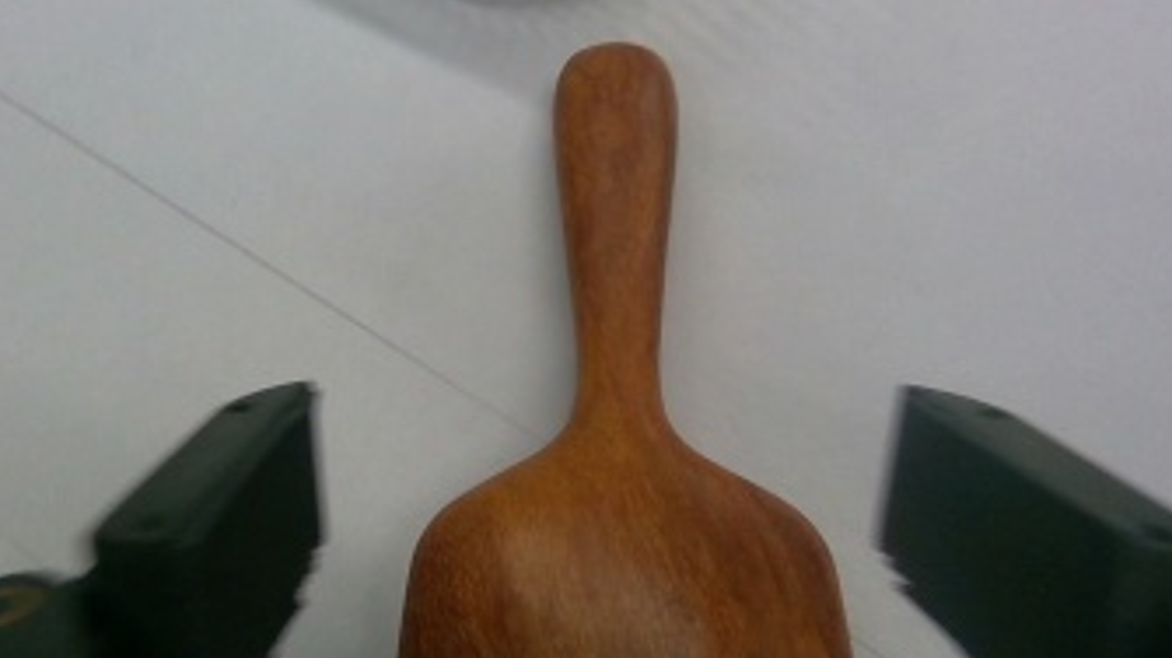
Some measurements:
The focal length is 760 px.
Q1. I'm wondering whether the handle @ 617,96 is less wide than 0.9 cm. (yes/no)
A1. No.

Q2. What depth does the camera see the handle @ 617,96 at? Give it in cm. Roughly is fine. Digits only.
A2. 18

